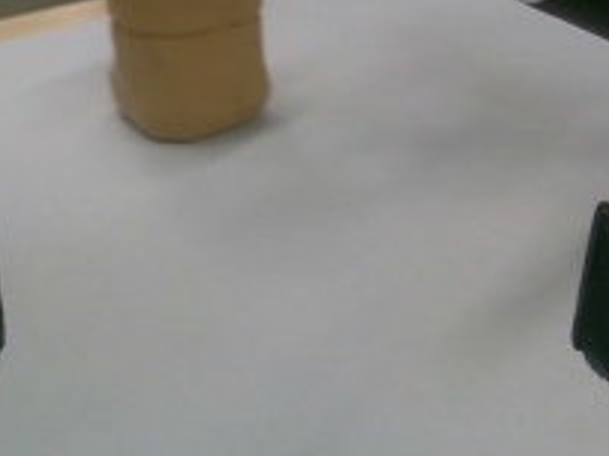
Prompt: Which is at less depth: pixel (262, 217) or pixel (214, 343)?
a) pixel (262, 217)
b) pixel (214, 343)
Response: b

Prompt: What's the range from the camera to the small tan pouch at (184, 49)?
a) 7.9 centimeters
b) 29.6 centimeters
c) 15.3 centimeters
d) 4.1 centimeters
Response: b

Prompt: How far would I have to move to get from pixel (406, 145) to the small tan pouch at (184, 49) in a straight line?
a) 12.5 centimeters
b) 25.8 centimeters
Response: a

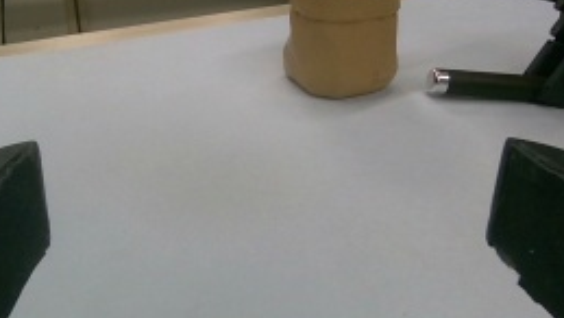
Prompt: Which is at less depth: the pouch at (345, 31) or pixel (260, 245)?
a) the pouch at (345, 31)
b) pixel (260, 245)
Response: b

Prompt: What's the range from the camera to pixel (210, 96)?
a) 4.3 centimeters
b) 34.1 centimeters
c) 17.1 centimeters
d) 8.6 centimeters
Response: b

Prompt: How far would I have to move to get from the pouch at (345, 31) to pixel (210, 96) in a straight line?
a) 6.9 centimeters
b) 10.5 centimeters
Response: b

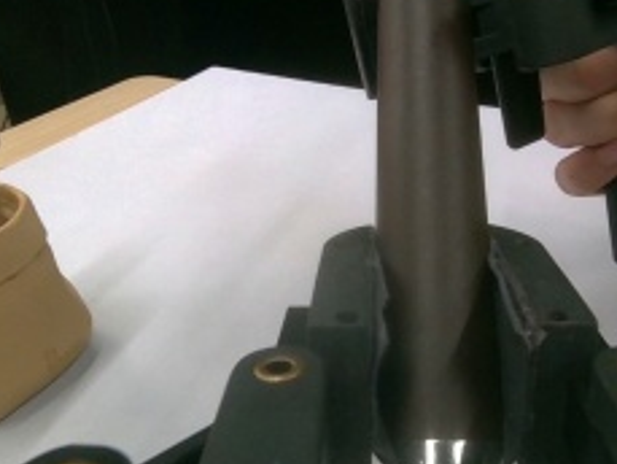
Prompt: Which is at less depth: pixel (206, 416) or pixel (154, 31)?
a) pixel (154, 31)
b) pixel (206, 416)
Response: b

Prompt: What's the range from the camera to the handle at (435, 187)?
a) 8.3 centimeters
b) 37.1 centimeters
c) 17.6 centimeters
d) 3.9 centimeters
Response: a

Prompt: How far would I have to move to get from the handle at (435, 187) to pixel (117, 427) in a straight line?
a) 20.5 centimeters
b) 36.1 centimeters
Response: a

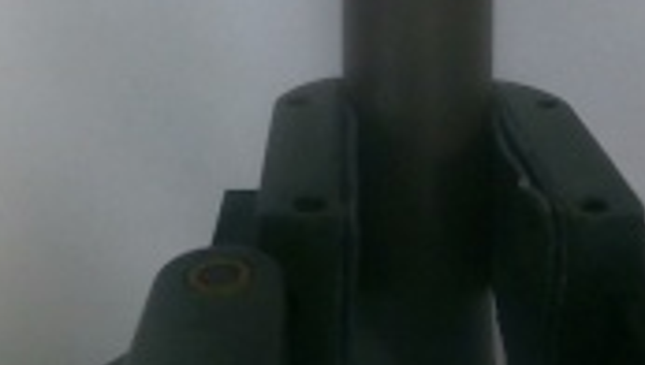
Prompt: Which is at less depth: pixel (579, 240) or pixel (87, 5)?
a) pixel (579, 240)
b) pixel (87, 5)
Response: a

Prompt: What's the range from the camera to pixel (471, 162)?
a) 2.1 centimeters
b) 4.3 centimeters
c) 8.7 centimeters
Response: c

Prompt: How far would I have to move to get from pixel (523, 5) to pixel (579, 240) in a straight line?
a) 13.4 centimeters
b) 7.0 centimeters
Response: b

